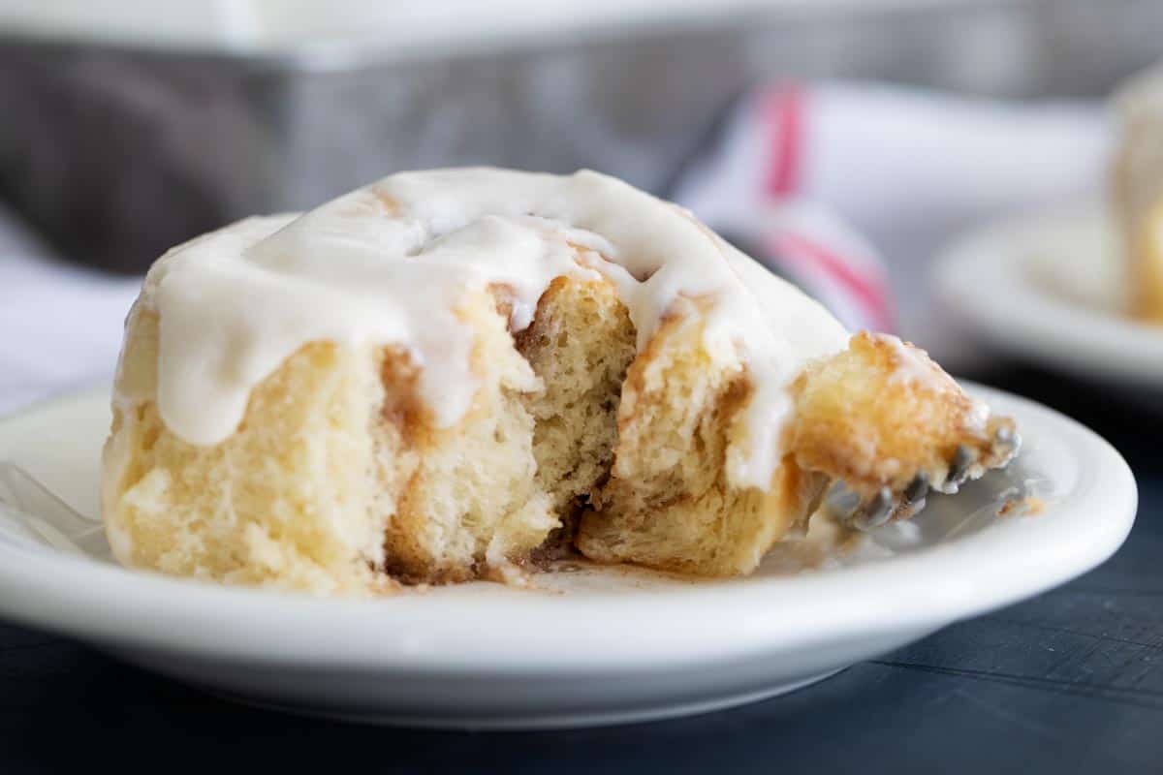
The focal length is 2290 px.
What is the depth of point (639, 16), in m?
0.464
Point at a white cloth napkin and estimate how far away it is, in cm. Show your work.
Location: (891, 180)
Edge pixels: (675, 194), (1104, 170)
Size in pixels = sqrt((1104 - 675)^2 + (194 - 170)^2) = 430 px
Real size ≈ 9.0 cm
Depth = focal length * real size / size in pixels = 2290 * 9.0 / 430 = 47.9 cm
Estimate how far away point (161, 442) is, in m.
0.213
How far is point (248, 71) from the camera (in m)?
0.361
